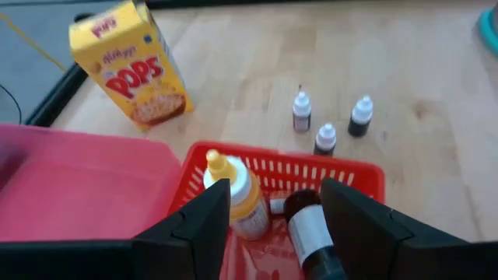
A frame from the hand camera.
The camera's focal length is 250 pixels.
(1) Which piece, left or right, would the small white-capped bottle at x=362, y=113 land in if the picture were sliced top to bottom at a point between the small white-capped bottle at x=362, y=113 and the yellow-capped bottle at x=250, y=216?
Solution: right
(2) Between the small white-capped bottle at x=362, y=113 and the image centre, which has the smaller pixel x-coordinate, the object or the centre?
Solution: the centre
